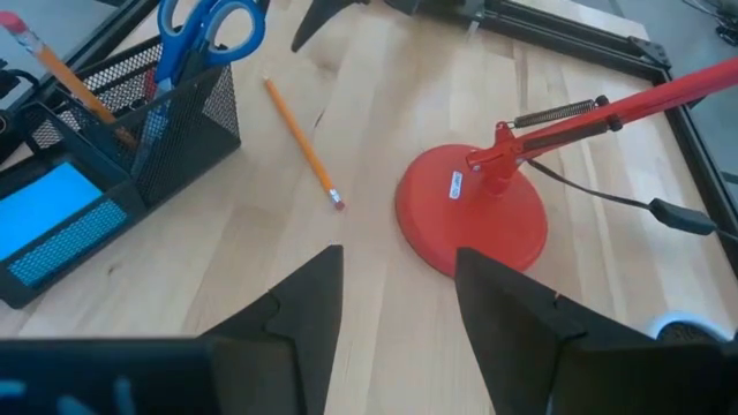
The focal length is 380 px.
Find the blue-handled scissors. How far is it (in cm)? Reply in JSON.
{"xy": [193, 38], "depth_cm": 27.1}
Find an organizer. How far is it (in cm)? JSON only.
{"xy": [140, 156], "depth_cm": 27.0}
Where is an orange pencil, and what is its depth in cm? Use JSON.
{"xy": [316, 165], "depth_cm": 36.4}
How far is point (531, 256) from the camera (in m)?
0.336
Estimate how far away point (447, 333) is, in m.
0.305
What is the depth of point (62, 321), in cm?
25.2
